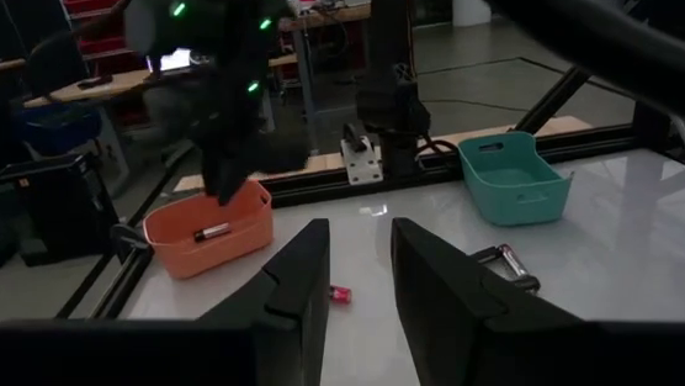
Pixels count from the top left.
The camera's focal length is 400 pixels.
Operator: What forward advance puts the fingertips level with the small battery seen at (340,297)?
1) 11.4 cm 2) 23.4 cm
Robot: 2)
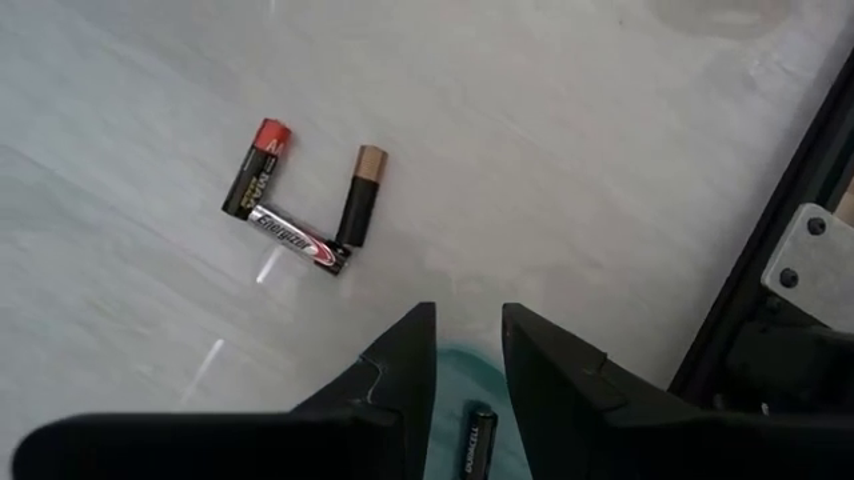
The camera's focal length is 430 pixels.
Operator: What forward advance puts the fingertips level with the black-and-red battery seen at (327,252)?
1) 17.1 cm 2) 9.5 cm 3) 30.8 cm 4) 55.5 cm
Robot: 2)
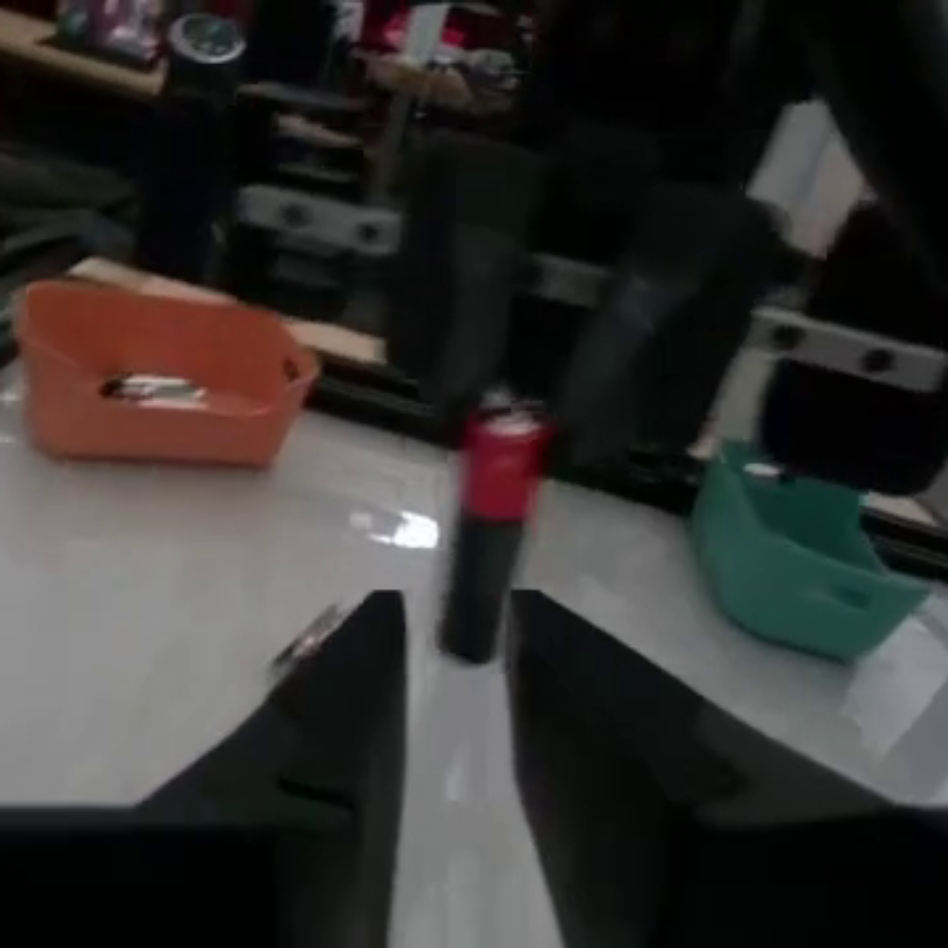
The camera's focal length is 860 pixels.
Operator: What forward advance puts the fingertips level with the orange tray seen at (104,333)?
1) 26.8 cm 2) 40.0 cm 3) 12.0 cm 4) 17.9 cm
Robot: 2)
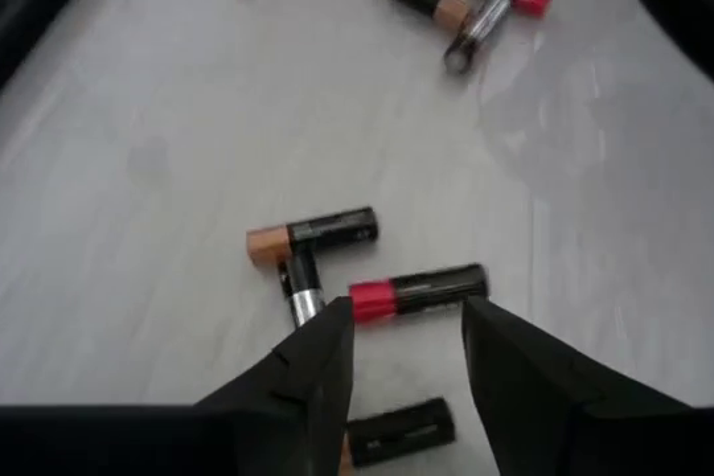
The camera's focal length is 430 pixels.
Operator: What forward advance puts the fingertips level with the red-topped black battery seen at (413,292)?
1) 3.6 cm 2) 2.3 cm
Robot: 1)
